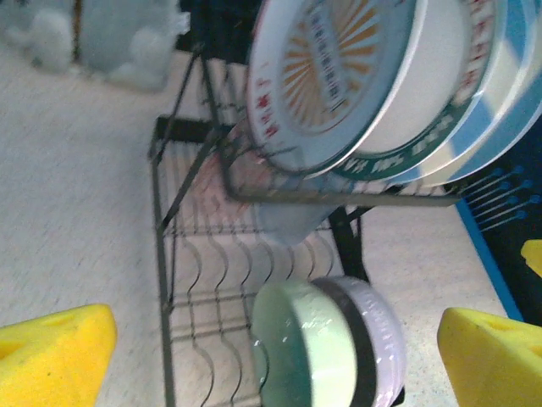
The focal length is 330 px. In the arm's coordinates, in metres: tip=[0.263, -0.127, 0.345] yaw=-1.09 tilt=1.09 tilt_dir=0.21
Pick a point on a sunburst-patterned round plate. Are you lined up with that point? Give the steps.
Sunburst-patterned round plate: pixel (330, 76)
Going straight down, the gripper lands at: (133, 380)
Offset right in the picture ~ 0.067 m
Offset up in the picture ~ 0.197 m
Picture right, in the arm's axes = (cos(yaw), sin(yaw)) = (cos(-1.09), sin(-1.09)) = (0.462, -0.887)
Picture up, in the arm's axes = (-sin(yaw), cos(yaw)) = (0.887, 0.462)
Move = offset right * picture right + offset up * picture up = 0.067 * (0.462, -0.887) + 0.197 * (0.887, 0.462) = (0.206, 0.032) m
New position = tip + move = (0.263, -0.127) + (0.206, 0.032) = (0.469, -0.095) m
Distance to move = sqrt(0.206**2 + 0.032**2) = 0.208 m
Lined up (within 0.02 m)? 0.208 >= 0.02, so no
